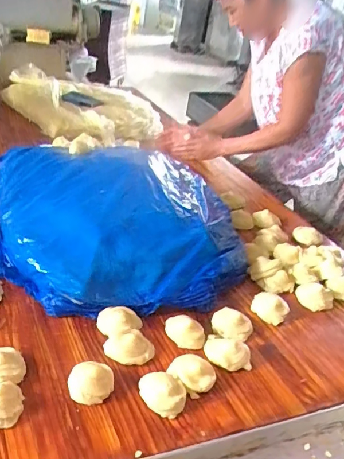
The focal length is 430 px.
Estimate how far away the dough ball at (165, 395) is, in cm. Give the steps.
Endpoints: (139, 393), (186, 393)
Physical span ≈ 8.2 cm
Span in pixels = 186 - 139 = 47 px
Distance = focal length × physical span / span in pixels = 430 × 8.2 / 47 = 75.0 cm
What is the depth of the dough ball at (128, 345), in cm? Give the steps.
Endpoints: (103, 347), (154, 347)
Physical span ≈ 9.8 cm
Span in pixels = 154 - 103 = 51 px
Distance = focal length × physical span / span in pixels = 430 × 9.8 / 51 = 82.6 cm
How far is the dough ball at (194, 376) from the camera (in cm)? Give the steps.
Endpoints: (177, 357), (209, 391)
Physical span ≈ 8.4 cm
Span in pixels = √((209 - 177)² + (391 - 357)²) = 47 px
Distance = focal length × physical span / span in pixels = 430 × 8.4 / 47 = 76.9 cm
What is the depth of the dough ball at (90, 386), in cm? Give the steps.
Endpoints: (67, 383), (114, 383)
Physical span ≈ 8.2 cm
Span in pixels = 114 - 67 = 47 px
Distance = focal length × physical span / span in pixels = 430 × 8.2 / 47 = 75.0 cm
